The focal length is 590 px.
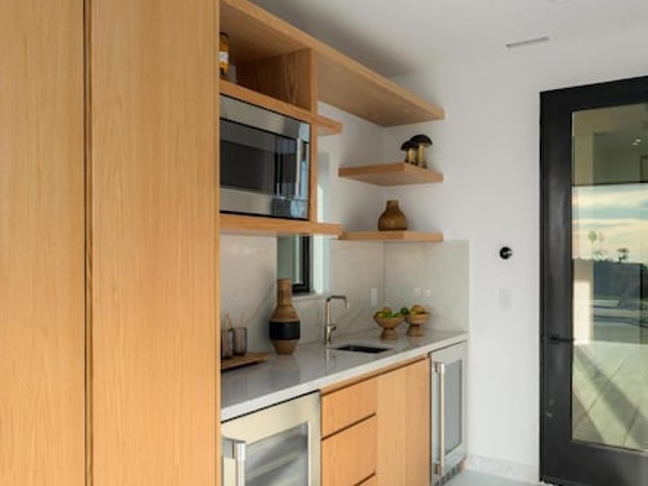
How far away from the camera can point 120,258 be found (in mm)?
1460

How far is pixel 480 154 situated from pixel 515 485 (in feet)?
6.75

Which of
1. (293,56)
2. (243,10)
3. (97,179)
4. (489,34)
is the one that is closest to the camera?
(97,179)

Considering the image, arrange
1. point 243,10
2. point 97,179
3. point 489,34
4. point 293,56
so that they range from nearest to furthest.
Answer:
point 97,179, point 243,10, point 293,56, point 489,34

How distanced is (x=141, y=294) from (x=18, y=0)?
2.41 feet

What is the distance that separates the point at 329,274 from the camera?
3.64m

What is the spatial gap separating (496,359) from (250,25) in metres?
2.55

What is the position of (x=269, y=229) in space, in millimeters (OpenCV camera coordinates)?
(-218, -55, 2344)

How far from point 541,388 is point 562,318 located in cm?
45

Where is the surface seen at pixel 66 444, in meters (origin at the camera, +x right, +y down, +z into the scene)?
(-0.60, 0.47, 1.31)

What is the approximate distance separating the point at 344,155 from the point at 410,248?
813 mm

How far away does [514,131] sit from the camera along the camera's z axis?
3757 millimetres

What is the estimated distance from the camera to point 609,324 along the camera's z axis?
11.3 feet

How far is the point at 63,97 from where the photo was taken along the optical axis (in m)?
1.33

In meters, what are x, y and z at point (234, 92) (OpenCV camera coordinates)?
(-0.33, -0.55, 2.16)

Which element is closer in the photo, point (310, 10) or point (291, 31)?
point (291, 31)

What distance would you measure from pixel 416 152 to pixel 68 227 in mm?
2884

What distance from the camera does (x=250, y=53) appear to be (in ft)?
8.91

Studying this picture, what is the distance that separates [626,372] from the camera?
340 cm

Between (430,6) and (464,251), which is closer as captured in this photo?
(430,6)

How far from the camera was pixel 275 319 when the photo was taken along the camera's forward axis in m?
2.89

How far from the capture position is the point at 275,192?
2.42 m

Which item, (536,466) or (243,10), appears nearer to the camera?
(243,10)
